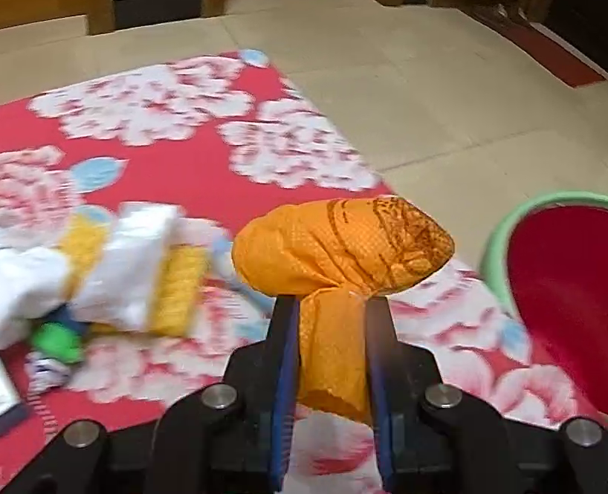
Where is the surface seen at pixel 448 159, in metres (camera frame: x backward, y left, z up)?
(-1.237, -0.411, 0.245)

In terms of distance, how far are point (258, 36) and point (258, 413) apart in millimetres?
1654

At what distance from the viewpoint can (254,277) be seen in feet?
0.453

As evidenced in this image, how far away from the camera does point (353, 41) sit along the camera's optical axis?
5.266ft

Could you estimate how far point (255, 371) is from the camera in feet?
0.291

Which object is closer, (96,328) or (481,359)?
(96,328)

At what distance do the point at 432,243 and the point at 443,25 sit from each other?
6.903 ft

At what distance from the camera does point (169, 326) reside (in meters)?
0.211

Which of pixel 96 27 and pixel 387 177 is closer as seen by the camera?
pixel 387 177

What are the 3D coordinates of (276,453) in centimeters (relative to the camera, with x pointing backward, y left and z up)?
(-7.2, 0.5, -3.5)

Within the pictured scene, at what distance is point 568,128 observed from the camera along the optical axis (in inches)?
58.10

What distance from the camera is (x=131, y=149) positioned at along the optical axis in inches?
11.77

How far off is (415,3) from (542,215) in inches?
78.98

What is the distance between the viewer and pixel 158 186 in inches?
11.10

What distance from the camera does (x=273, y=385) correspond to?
0.273 feet

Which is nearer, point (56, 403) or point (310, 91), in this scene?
point (56, 403)

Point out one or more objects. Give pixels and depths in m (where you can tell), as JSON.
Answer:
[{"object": "crumpled orange mesh bag", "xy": [343, 247]}, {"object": "red floral cloth", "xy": [166, 117], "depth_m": 0.327}]

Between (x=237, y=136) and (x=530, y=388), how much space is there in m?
0.256
